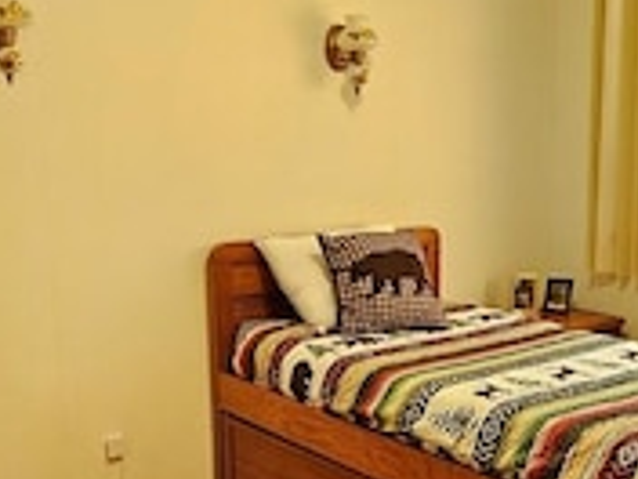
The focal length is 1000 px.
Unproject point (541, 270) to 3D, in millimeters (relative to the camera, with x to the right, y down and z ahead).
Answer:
(987, 144, 4336)

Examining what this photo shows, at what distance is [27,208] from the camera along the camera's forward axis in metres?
3.03

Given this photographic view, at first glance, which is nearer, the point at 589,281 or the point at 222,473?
the point at 222,473

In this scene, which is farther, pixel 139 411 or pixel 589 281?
pixel 589 281

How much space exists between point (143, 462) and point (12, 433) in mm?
460

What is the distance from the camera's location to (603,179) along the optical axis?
13.3 feet

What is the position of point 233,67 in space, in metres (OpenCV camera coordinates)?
(-0.27, -0.56, 3.39)

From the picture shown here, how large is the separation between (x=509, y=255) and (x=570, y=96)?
71 cm

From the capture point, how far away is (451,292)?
13.3 feet

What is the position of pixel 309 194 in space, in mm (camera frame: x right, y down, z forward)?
(-24, -152, 3615)

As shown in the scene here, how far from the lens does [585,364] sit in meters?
2.78

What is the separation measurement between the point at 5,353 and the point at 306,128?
1286mm

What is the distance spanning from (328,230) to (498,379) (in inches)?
47.8

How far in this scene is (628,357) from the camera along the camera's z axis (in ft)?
9.44

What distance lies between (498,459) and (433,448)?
24 centimetres

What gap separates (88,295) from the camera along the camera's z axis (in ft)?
10.4

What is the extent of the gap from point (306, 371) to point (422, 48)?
58.1 inches

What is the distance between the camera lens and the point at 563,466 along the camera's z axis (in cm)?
212

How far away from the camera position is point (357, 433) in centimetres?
276

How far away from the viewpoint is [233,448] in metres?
3.38
